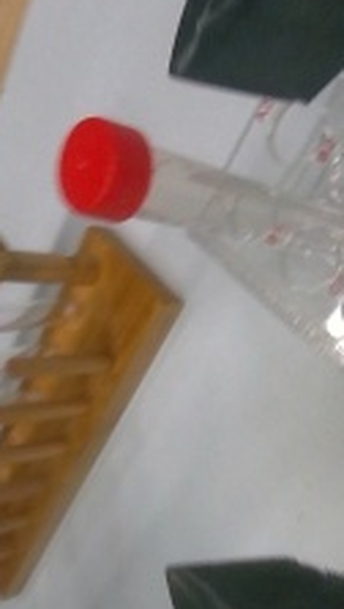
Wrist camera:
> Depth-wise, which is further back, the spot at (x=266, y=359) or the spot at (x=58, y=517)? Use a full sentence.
Of the spot at (x=266, y=359) and the spot at (x=58, y=517), the one farther from the camera is the spot at (x=58, y=517).
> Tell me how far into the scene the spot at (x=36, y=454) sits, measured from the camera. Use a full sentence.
Looking through the camera, the spot at (x=36, y=454) is about 30.0 cm away.
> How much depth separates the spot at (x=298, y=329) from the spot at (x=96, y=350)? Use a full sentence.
The difference in camera distance, the spot at (x=96, y=350) minus the spot at (x=298, y=329), is 14.7 cm.
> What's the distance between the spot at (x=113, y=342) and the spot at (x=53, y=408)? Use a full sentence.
From the spot at (x=113, y=342) to the spot at (x=53, y=408) it is 4.4 cm.
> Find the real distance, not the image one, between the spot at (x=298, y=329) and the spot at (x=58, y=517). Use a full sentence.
The 3D distance between the spot at (x=298, y=329) and the spot at (x=58, y=517) comes to 23.9 cm.
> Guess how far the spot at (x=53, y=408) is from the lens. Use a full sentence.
The spot at (x=53, y=408) appears at a camera distance of 28.6 cm.
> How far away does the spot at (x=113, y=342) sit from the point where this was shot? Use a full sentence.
Looking through the camera, the spot at (x=113, y=342) is about 29.5 cm away.
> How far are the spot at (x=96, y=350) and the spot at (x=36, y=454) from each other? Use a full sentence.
Going straight from the spot at (x=96, y=350) to the spot at (x=36, y=454) covers 6.2 cm.
